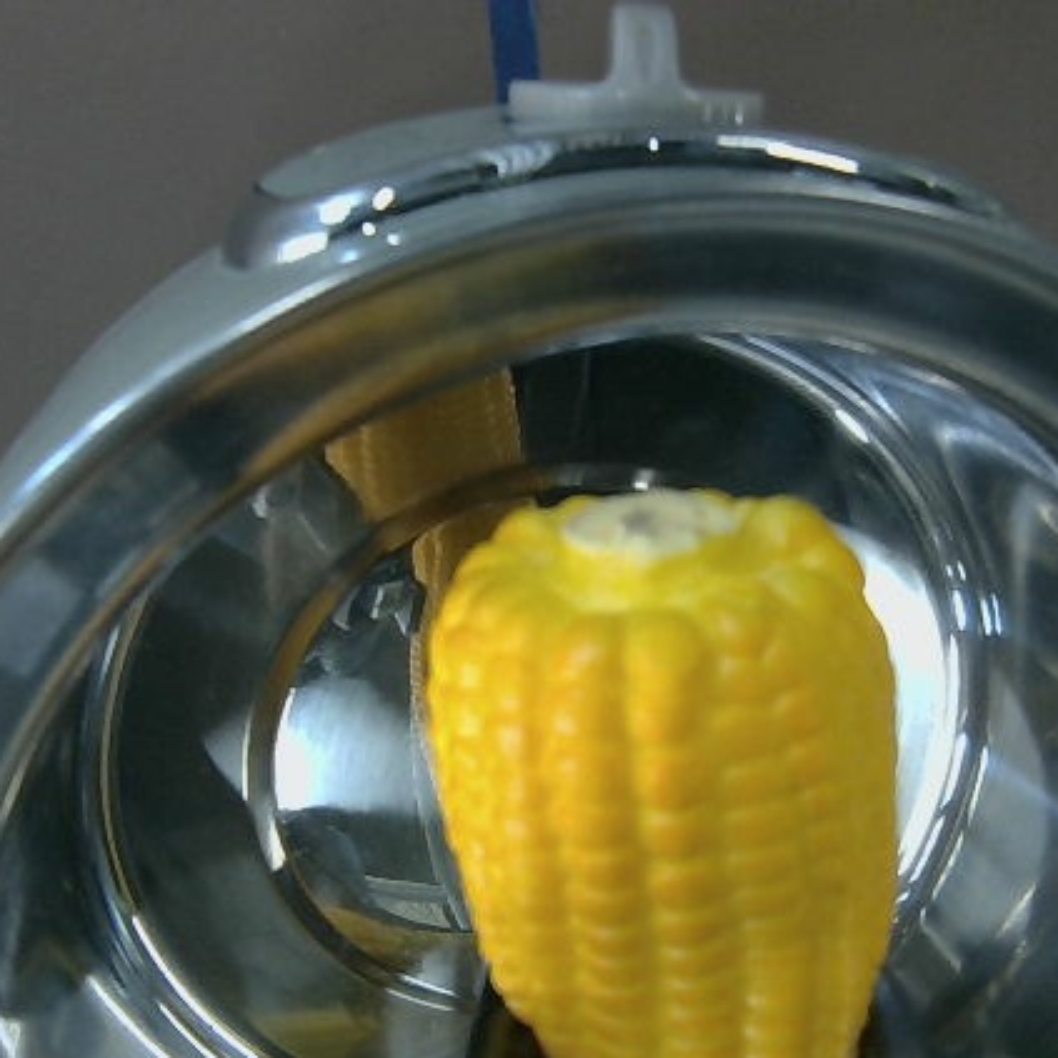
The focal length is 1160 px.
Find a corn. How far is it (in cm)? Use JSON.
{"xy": [661, 686], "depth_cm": 11.7}
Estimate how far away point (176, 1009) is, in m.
0.22
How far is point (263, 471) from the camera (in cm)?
13.9
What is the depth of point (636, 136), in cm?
14.6
